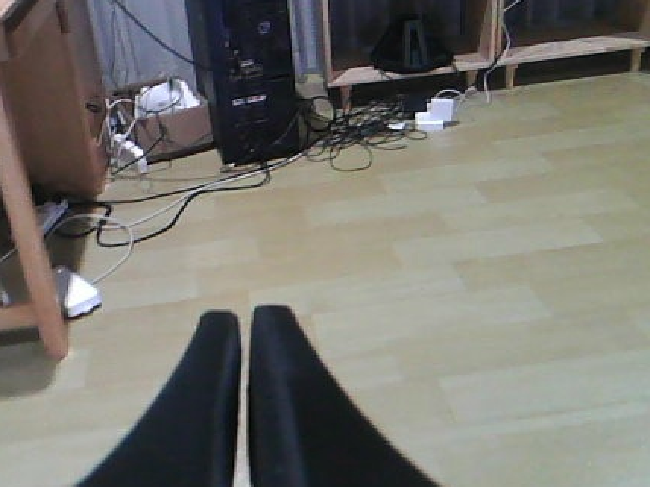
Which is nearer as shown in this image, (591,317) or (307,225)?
(591,317)

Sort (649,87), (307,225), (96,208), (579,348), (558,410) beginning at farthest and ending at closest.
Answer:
1. (649,87)
2. (96,208)
3. (307,225)
4. (579,348)
5. (558,410)

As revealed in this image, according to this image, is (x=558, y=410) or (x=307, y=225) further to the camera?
(x=307, y=225)

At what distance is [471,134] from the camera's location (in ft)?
8.04

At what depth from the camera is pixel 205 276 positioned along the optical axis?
5.988ft

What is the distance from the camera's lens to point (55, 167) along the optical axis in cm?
217.0

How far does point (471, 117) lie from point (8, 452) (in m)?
1.80

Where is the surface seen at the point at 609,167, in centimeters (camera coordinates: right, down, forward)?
(78.9, -21.7, 220.1)

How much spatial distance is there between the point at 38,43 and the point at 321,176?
2.941ft

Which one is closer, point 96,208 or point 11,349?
point 11,349

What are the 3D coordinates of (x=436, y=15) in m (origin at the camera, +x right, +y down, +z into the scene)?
(0.429, -0.877, 2.896)

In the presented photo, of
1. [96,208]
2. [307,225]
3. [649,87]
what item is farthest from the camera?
[649,87]

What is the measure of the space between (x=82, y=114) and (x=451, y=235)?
108.7cm

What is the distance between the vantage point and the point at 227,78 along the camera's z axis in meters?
2.20

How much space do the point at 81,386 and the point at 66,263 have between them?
19.69 inches

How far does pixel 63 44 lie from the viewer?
1.99m

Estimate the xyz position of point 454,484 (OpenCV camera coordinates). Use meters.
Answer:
(0.202, 0.380, 1.274)

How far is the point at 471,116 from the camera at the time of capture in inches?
101.46

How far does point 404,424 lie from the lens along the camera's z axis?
4.567 feet

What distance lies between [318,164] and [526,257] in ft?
2.46

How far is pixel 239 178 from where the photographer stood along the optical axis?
2291 millimetres

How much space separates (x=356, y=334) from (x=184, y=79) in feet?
4.77

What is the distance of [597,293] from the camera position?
1698mm
